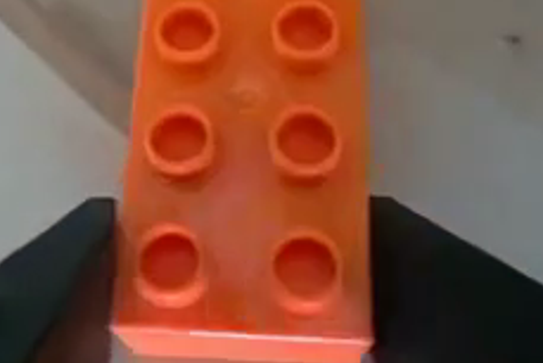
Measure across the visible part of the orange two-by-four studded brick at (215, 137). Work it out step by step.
Actual size: about 3.2 cm
Edge pixels: (131, 137), (366, 137)
Size in pixels = 366 - 131 = 235 px
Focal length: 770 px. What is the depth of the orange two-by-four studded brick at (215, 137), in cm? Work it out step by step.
Distance from the camera = focal length * actual size / size in pixels = 770 * 3.2 / 235 = 10.5 cm
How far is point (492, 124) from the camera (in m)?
0.119
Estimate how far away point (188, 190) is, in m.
0.102
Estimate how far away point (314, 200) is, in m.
0.099
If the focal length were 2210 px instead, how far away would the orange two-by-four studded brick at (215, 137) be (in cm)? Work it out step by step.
Distance from the camera = focal length * actual size / size in pixels = 2210 * 3.2 / 235 = 30.1 cm
